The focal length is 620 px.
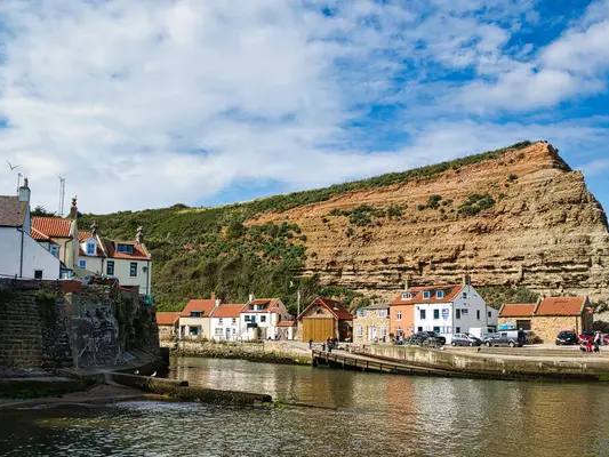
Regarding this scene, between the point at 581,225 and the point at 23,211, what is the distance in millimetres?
57225

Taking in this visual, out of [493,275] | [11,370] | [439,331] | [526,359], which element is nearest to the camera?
[11,370]

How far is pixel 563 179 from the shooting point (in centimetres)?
7389

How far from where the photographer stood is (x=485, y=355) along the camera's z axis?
44.5m

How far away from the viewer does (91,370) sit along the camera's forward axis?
31497 mm

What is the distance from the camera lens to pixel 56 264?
3765 cm

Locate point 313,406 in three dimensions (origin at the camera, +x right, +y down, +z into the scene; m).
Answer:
(0.42, 8.19, 28.44)

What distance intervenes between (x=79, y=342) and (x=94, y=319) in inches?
82.4

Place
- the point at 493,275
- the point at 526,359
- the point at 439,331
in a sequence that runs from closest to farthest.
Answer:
1. the point at 526,359
2. the point at 439,331
3. the point at 493,275

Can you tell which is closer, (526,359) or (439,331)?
(526,359)

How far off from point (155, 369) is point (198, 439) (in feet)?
63.8

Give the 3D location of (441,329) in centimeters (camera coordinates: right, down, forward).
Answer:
(1305, 962, 5878)

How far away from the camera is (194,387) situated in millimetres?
29195

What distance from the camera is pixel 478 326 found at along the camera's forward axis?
59.4m

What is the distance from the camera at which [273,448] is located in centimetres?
1943

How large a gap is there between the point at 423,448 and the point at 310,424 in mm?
5011

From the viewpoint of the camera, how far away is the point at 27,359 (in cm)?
2886

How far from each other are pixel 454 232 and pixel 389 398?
163 feet

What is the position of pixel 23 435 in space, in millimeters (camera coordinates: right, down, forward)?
(-9009, 6648, 19739)

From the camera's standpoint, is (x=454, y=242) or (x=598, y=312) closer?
(x=598, y=312)

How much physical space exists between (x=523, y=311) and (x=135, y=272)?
36238 mm

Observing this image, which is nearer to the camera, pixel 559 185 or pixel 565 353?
pixel 565 353

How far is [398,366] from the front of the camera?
47.3m
